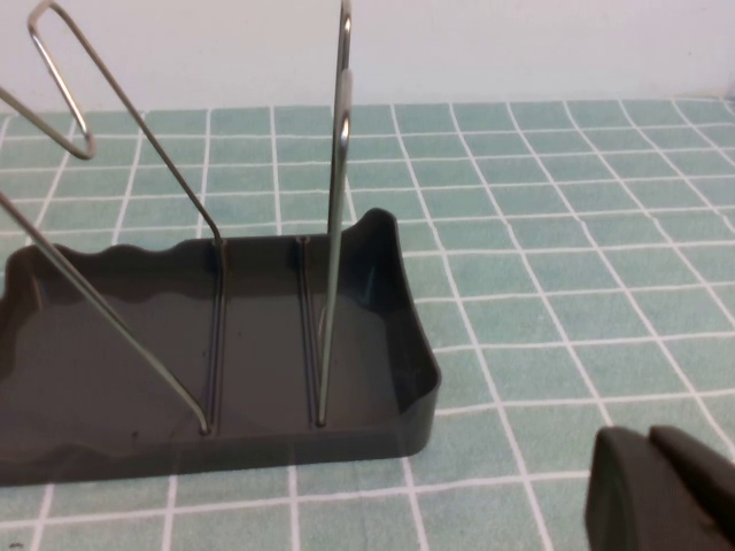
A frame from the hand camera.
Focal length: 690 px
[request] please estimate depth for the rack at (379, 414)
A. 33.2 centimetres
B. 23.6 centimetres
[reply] A.
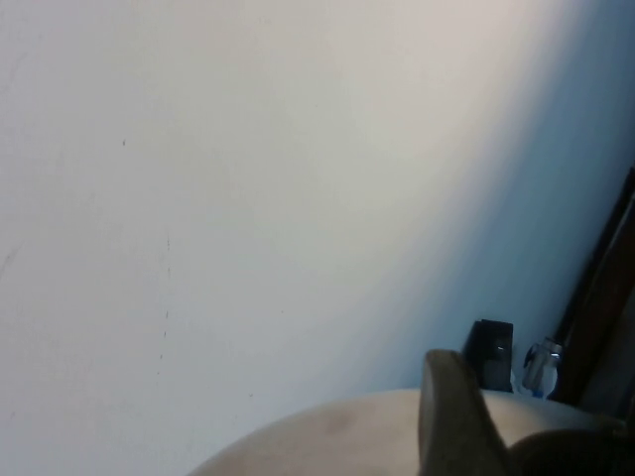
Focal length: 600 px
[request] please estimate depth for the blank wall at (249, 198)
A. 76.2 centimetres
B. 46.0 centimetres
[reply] B.
